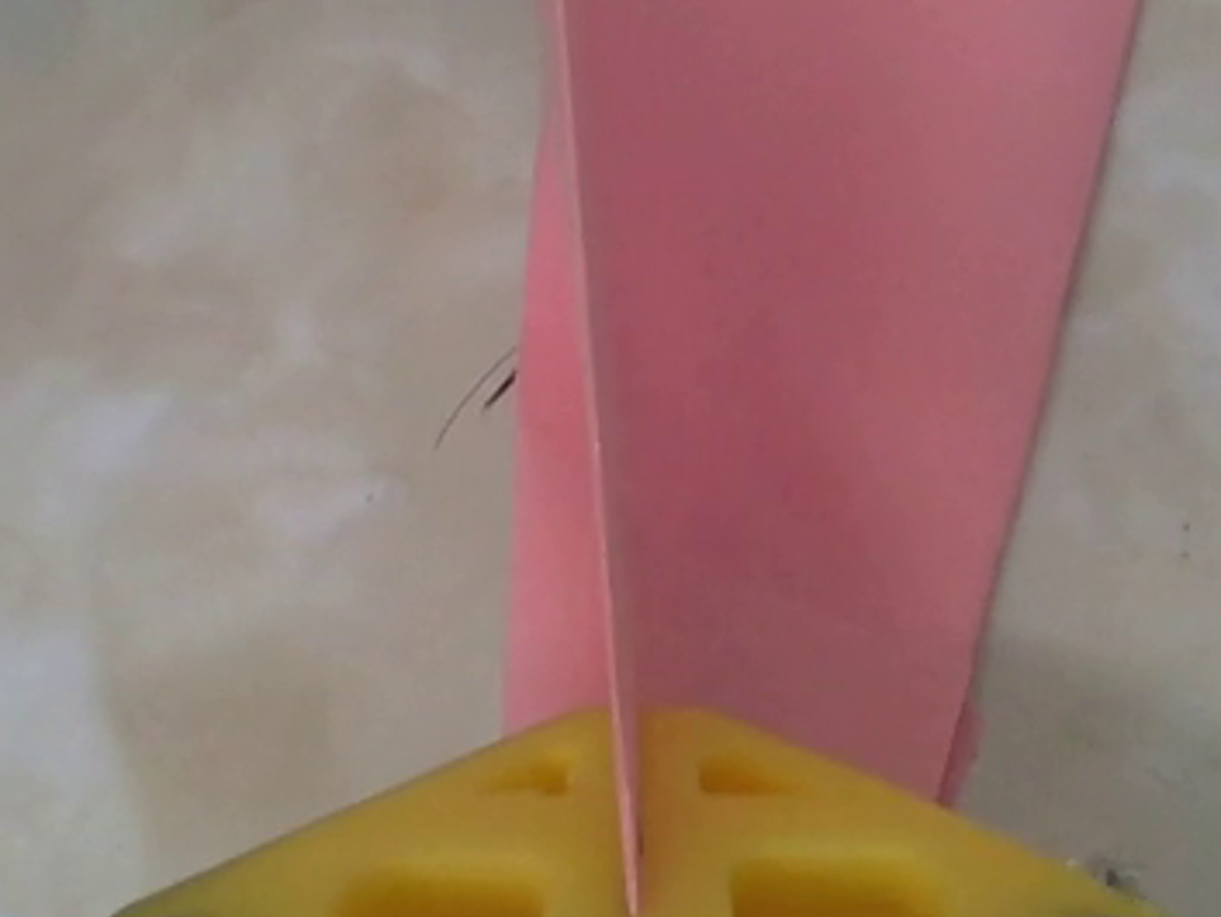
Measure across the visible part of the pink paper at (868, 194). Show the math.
Real size ≈ 5.8 cm
Edges: (538, 187), (1091, 200)
Apparent size = √((1091 − 538)² + (200 − 187)²) = 553 px
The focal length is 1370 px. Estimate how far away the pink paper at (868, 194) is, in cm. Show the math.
Depth = focal length × real size ÷ apparent size = 1370 × 5.8 ÷ 553 = 14.4 cm
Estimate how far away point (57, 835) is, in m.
0.125
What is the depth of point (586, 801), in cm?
7.6
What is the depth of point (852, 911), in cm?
7.1
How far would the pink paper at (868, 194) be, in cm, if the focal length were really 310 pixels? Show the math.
Depth = focal length × real size ÷ apparent size = 310 × 5.8 ÷ 553 = 3.3 cm
